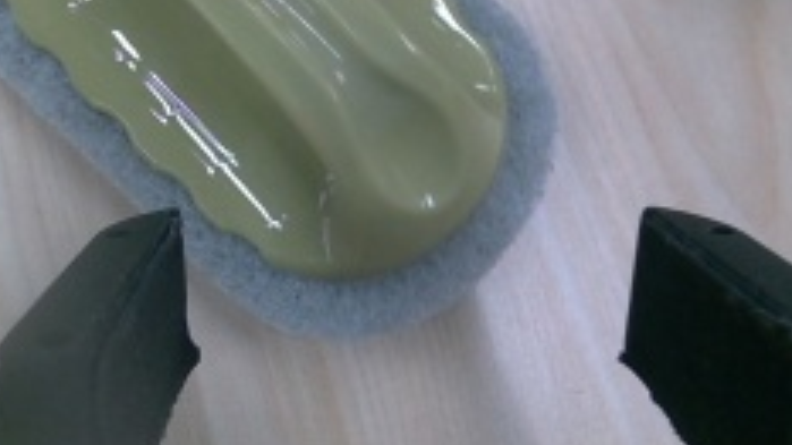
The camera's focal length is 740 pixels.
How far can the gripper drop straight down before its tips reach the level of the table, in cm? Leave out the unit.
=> 5.1
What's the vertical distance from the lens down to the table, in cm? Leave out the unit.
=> 16.3
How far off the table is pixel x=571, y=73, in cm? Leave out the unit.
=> 0.0
